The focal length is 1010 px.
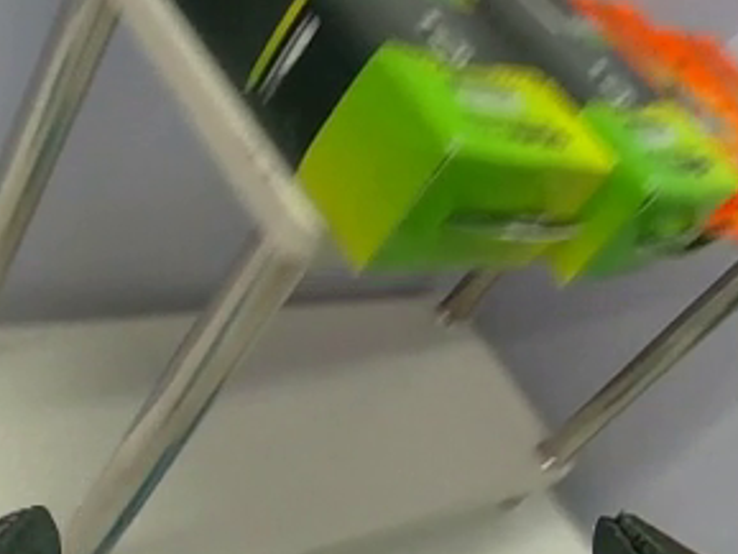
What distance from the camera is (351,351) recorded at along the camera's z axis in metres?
0.796

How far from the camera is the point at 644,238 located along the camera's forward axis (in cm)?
41.7

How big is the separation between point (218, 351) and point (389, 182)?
11.1 cm

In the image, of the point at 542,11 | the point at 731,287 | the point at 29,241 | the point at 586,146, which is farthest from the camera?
the point at 731,287

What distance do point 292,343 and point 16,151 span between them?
1.060 ft

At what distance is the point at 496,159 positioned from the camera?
1.060 feet

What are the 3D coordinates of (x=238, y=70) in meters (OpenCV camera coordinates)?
(-0.046, -0.071, 0.364)

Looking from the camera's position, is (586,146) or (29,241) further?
(29,241)

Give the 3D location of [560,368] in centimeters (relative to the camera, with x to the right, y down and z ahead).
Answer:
(18.6, 9.0, 97.7)

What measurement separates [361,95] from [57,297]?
385mm

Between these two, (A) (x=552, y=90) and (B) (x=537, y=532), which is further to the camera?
(B) (x=537, y=532)

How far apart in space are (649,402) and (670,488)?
0.266ft

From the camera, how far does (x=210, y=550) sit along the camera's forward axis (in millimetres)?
578

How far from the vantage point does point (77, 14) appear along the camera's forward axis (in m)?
0.437

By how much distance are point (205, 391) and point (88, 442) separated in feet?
0.714

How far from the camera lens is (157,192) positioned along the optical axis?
627 millimetres

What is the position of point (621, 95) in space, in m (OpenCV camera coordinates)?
(0.105, -0.074, 0.431)

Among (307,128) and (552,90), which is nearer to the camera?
(307,128)

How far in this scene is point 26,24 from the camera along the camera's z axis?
1.602 feet

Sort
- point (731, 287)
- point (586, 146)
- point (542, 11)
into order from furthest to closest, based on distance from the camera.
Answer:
point (731, 287), point (542, 11), point (586, 146)

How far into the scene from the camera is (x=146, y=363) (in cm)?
66.4

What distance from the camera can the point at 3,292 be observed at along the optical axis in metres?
0.619

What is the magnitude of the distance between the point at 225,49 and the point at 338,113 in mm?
62
